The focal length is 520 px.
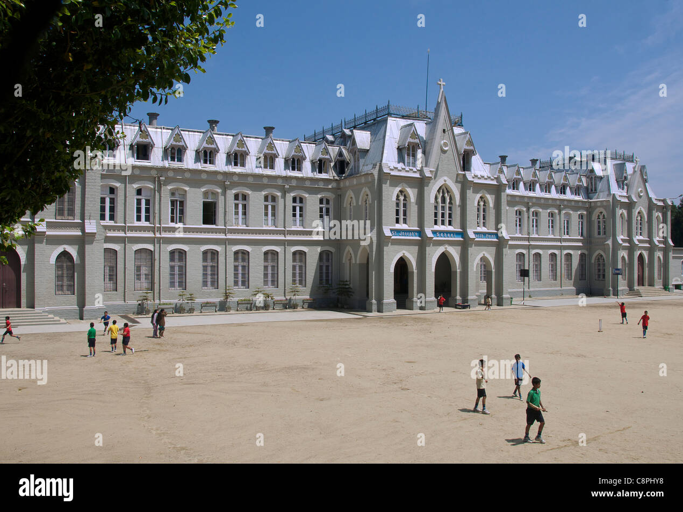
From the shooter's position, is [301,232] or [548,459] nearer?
[548,459]

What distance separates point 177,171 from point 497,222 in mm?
25782

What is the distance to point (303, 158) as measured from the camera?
40.7 meters

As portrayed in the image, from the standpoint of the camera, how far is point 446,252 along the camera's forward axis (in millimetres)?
39942

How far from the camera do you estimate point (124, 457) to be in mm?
9904

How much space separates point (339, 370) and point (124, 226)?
72.4 feet

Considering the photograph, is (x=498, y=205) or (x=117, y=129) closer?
(x=117, y=129)

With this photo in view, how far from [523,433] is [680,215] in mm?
82217

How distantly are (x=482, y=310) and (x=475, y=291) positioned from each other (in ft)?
8.77

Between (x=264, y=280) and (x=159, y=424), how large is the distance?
26.7m

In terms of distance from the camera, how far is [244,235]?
37.7 meters

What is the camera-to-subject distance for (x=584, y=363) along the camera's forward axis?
19614 mm

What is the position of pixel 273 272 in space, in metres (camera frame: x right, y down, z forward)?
(-5.12, 1.22, 39.00)

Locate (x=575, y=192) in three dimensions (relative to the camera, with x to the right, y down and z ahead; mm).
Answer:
(25363, -6865, 55825)

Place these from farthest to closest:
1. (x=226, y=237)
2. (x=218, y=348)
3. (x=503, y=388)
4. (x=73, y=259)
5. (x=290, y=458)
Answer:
(x=226, y=237)
(x=73, y=259)
(x=218, y=348)
(x=503, y=388)
(x=290, y=458)

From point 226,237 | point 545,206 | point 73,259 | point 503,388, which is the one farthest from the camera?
point 545,206

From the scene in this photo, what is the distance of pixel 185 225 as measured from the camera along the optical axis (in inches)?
1412

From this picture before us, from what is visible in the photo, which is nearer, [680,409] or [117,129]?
[680,409]

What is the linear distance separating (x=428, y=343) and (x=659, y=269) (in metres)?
46.3

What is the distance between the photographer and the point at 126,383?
16.0m

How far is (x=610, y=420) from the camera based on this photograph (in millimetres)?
12714

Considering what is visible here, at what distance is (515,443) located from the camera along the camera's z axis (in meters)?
11.1
